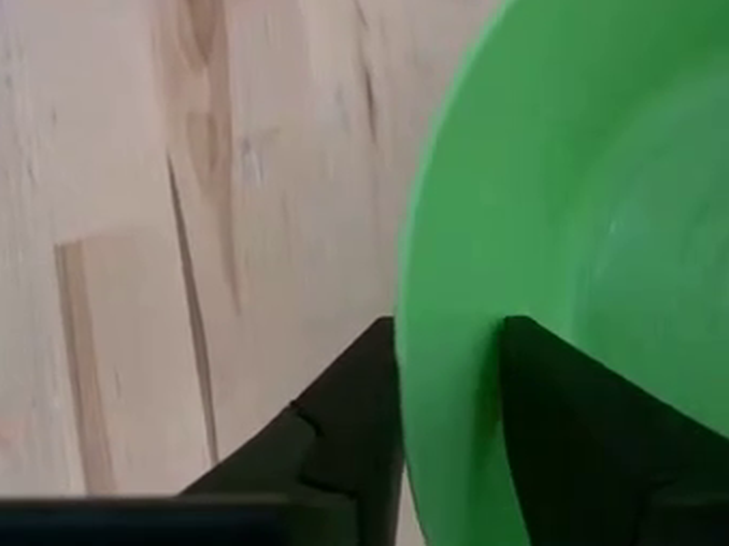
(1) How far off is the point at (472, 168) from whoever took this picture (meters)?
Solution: roughly 0.098 meters
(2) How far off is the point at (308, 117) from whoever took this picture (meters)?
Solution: roughly 0.151 meters
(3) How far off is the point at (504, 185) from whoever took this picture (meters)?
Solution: roughly 0.103 meters
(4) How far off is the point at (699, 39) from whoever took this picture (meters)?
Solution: roughly 0.100 meters
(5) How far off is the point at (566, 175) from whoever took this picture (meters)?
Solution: roughly 0.110 meters
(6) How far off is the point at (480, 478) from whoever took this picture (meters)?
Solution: roughly 0.098 meters
